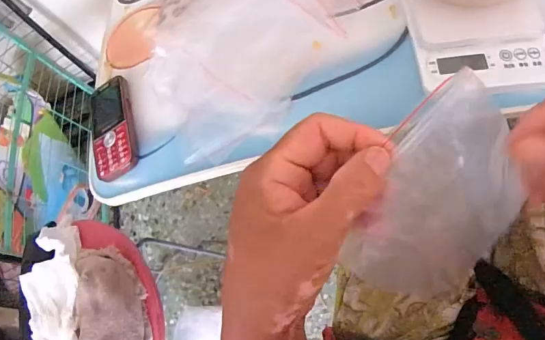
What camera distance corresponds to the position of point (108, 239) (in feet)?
1.871

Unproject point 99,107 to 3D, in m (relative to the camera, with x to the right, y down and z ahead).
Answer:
(-0.216, -0.081, 0.486)

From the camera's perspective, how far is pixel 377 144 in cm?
22.0

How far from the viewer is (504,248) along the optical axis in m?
0.411

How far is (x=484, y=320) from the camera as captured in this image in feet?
1.108

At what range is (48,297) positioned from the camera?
0.520 metres

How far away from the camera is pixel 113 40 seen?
55.3cm

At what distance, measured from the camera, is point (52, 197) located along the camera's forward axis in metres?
1.138

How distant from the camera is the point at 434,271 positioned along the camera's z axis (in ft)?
1.152

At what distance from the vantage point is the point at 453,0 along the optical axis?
342mm
